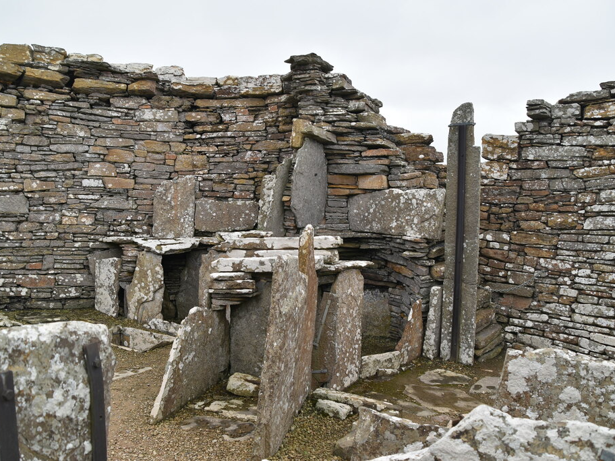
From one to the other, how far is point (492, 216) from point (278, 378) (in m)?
5.39

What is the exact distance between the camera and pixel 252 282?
5.25 m

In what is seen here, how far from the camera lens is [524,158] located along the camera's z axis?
756cm

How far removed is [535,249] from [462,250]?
51.8 inches

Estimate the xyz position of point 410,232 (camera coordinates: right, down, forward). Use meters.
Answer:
(1.61, 0.03, 7.43)

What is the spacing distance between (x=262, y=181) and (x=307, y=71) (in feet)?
6.88

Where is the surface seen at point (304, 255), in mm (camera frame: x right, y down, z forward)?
(-31, 255, 4777)

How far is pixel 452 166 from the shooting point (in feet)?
23.3

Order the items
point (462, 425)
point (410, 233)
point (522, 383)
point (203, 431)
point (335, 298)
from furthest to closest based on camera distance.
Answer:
point (410, 233) > point (335, 298) > point (203, 431) > point (522, 383) > point (462, 425)

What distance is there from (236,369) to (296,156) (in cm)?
366

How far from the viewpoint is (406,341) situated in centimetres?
690

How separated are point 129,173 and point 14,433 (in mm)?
7396

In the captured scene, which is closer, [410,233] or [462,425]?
[462,425]

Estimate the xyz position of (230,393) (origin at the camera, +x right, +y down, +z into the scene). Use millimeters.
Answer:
(-832, 1777, 5135)

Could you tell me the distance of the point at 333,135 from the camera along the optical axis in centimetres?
812

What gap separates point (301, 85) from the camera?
8.25m

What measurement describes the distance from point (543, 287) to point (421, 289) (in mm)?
1930

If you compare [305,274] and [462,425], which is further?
[305,274]

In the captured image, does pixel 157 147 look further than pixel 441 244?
Yes

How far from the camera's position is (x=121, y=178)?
8780 mm

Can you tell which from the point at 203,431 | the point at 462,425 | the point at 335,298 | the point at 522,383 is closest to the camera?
the point at 462,425

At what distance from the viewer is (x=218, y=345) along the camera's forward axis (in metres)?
5.40

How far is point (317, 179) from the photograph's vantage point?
8.14 metres
